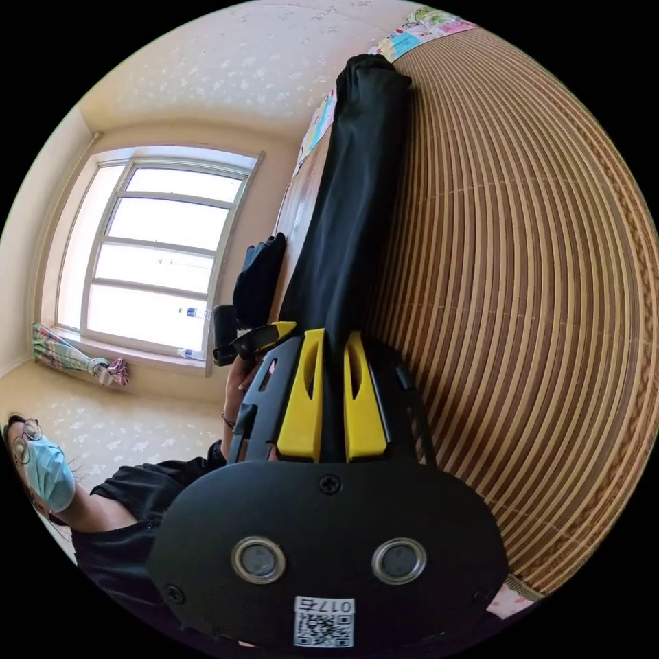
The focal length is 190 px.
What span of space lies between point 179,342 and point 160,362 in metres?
0.25

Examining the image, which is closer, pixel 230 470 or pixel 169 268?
pixel 230 470

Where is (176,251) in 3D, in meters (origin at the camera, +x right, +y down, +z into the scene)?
(-1.351, -0.748, 1.262)

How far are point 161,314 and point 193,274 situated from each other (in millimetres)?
454

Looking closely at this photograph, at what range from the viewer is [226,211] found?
138.3cm

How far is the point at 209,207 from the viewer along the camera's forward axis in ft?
4.29

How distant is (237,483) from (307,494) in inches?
0.79

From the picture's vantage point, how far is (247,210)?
1.34 m

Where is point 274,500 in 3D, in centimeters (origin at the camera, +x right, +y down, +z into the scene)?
(-1.5, 4.3, 3.9)

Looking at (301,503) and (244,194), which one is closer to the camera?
(301,503)

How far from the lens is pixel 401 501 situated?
0.04 meters

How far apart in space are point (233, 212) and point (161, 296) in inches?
38.03

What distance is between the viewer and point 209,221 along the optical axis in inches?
52.75

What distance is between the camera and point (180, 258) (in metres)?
1.30

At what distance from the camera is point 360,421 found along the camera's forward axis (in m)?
0.07

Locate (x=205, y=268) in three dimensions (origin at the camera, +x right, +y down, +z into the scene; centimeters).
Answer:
(-108.6, -59.5, 140.7)

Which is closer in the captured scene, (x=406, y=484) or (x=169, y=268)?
(x=406, y=484)

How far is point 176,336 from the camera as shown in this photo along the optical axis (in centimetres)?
138.4

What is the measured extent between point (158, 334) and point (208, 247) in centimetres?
89.4

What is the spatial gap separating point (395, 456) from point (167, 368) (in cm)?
191.6

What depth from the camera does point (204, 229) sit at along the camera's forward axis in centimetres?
133.8
